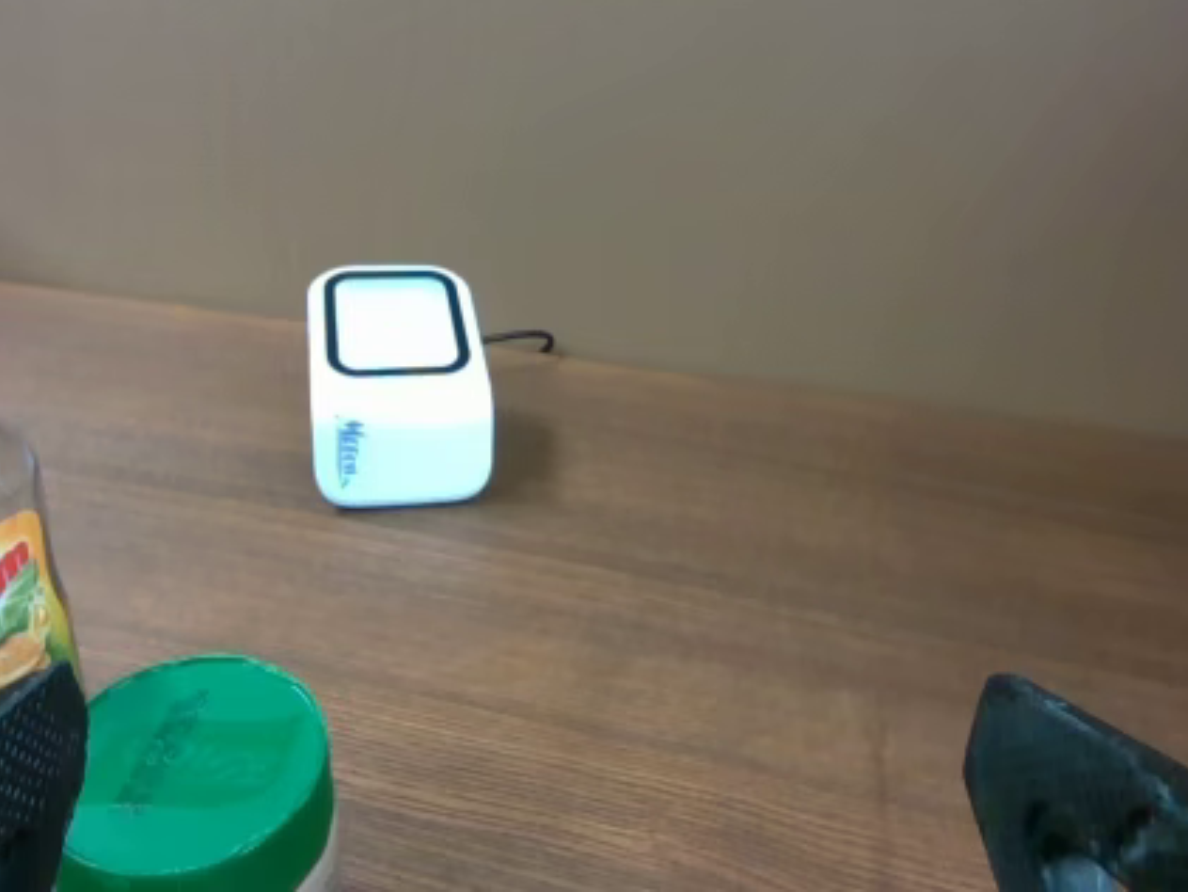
Would a 4 centimeters slot accommodate the white scanner at (402, 385) widthwise? Answer in JSON. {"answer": false}
